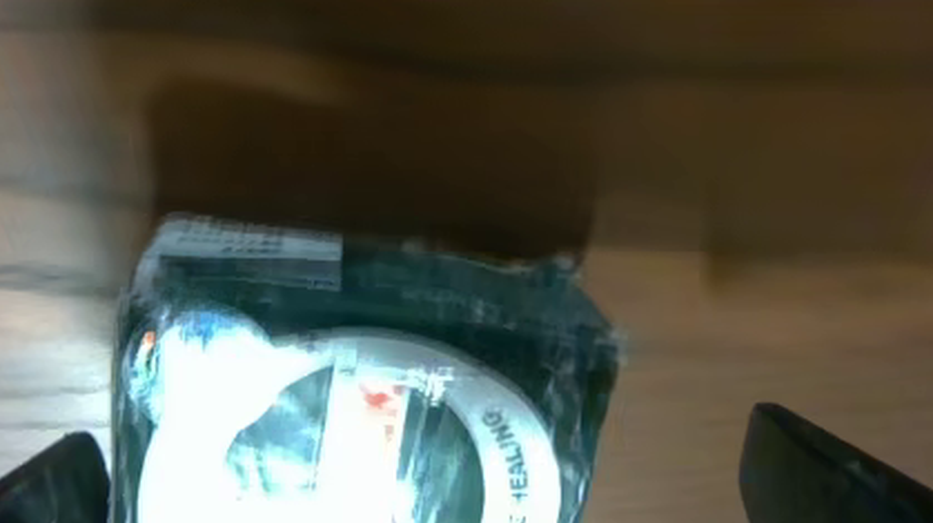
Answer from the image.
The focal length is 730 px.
- gripper centering move for the dark packet at x=368, y=406: Left by 4 mm; up by 20 mm
